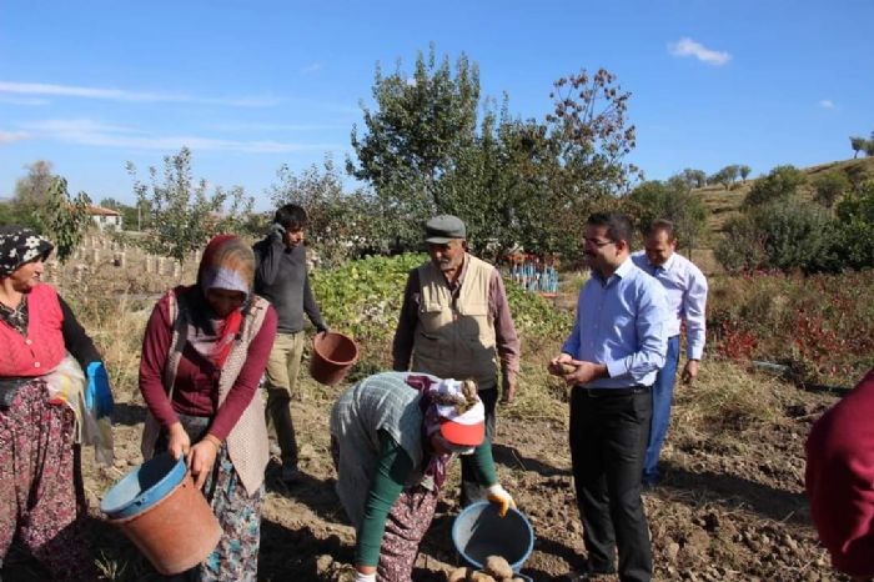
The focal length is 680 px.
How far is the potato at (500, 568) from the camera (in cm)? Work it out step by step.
Endpoints: (486, 559), (512, 577)
Physical span: about 11.7 cm
Span in the image = sqrt((512 - 486)^2 + (577 - 559)^2) = 32 px
Depth = focal length * physical span / span in the image = 680 * 11.7 / 32 = 248.6 cm
